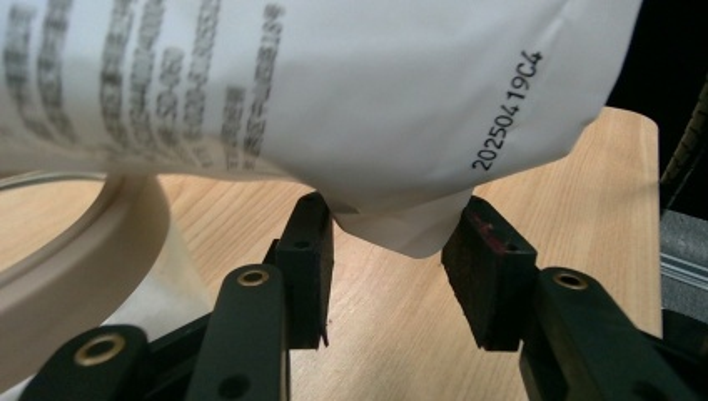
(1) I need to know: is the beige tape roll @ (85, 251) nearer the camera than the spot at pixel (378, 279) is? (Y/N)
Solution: Y
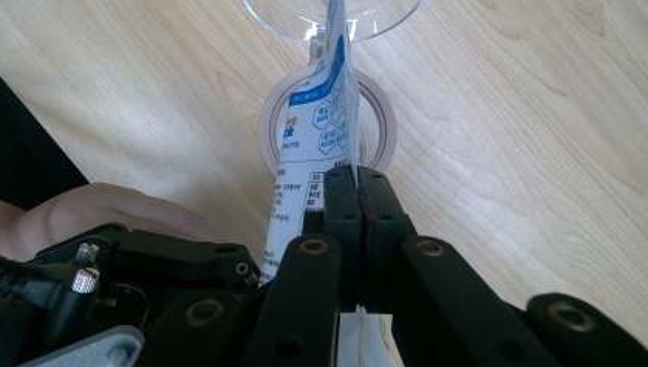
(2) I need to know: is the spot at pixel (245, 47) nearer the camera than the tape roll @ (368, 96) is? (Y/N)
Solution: N
